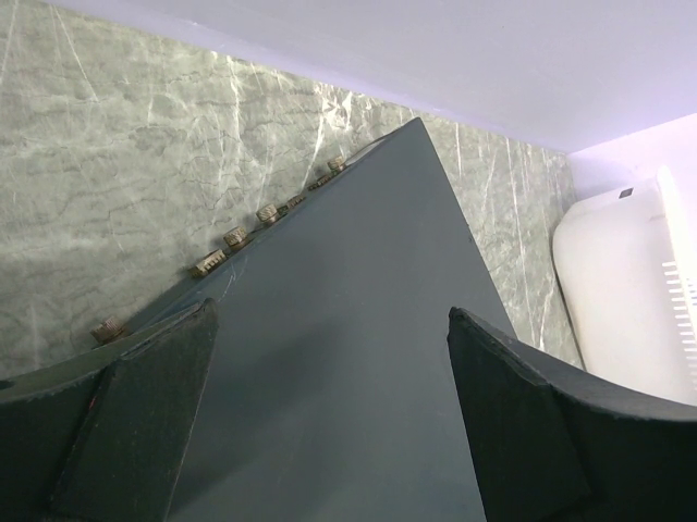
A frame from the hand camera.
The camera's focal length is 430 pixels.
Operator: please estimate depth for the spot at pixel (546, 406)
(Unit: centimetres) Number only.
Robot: 7.7
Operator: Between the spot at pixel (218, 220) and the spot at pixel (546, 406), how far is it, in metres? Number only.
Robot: 0.179
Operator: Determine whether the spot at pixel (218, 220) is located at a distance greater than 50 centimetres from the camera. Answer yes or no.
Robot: no
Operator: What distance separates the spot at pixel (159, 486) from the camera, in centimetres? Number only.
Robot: 10.8
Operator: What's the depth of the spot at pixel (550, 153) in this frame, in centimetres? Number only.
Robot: 72.4
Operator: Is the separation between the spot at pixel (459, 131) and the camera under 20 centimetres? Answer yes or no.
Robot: no
